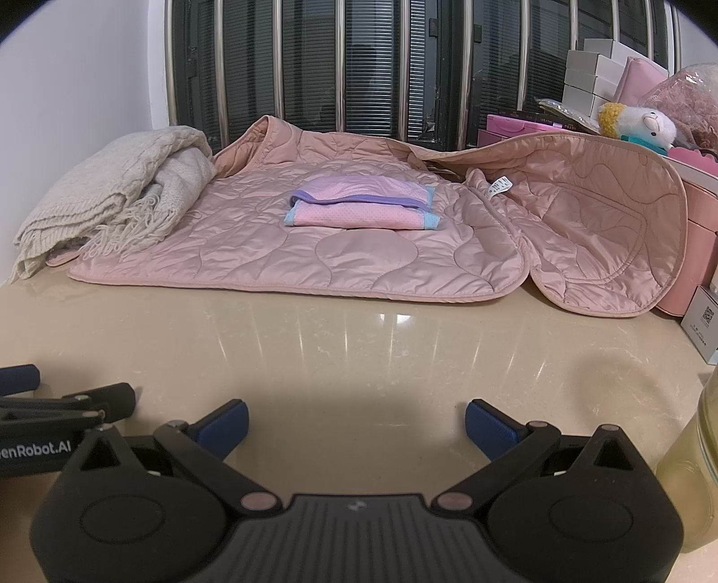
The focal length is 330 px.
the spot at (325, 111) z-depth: 25.4 inches
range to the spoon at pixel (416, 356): not in frame
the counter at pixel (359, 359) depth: 7.5 inches
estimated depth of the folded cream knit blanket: 11.5 inches
